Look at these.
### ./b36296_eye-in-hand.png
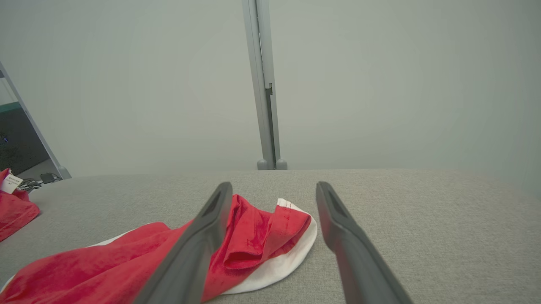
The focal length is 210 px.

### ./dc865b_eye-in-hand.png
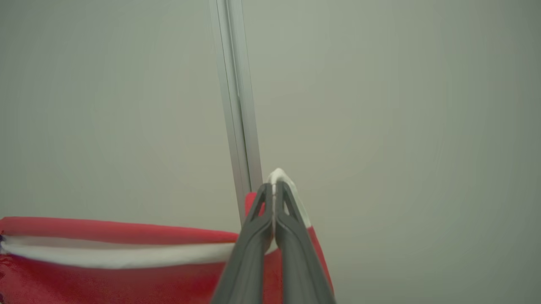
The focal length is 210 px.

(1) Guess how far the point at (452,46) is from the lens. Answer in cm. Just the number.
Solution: 38.1
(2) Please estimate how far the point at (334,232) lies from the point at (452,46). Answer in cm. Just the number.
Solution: 44.4
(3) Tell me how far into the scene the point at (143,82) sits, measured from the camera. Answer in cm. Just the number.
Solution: 52.5
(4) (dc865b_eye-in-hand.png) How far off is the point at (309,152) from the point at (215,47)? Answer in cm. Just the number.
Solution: 32.2
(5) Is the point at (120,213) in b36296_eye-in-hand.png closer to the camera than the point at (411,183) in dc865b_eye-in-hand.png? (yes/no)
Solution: yes
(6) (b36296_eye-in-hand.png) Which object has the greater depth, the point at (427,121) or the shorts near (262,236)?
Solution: point at (427,121)
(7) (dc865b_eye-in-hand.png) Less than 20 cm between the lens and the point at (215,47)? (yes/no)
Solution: no
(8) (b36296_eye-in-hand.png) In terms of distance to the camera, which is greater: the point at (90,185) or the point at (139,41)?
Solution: point at (139,41)
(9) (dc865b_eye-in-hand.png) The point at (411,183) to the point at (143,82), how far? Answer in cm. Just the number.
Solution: 67.8
